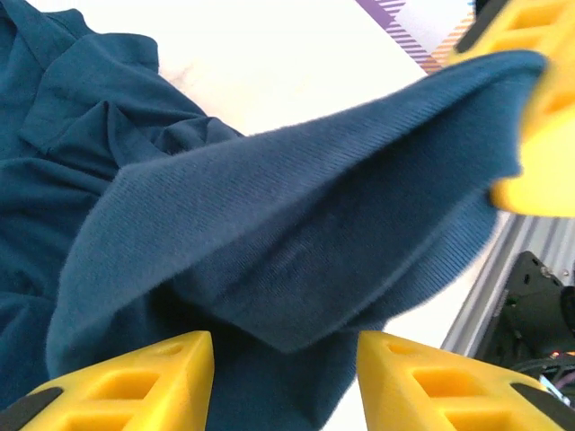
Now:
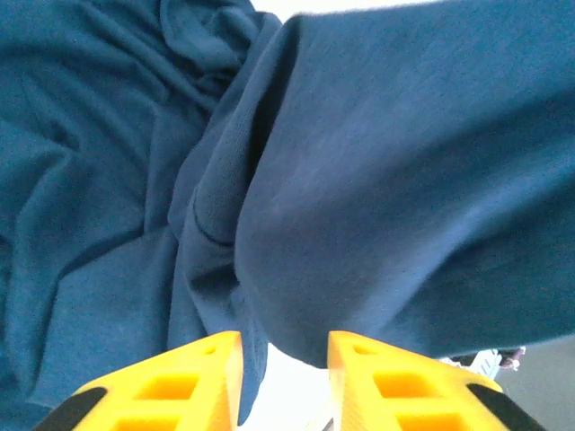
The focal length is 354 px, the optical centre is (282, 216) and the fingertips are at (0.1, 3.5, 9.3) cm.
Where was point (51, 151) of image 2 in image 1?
[9, 305]
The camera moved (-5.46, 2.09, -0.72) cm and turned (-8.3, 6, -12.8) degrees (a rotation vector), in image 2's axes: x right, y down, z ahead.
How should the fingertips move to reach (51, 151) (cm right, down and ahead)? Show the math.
Same point in image 1: (9, 305)
Lens distortion: small
Without the rotation = (9, 305) rotated by (8.3, -6, 12.8) degrees = (-59, 187)
Disparity in x = -59 - 51 = -110 px
Pixels from centre = -59 - 282 = -341 px
Depth = (focal length × move right - pixels from centre × move ahead) / disparity = (354 × (-5.46) - (-341) × (-0.72)) / (-110) = (-1932.84 - 245.52) / (-110) = -2178.36 / (-110) = 19.8 cm
Right of the camera ≈ -13.1 cm
Down from the camera ≈ -3.7 cm
Offset = (right, down, depth) - fingertips = (-13.1, -3.7, 19.8) - (0.1, 3.5, 9.3) = (-13.2, -7.2, 10.5) cm
Between the fingers? no
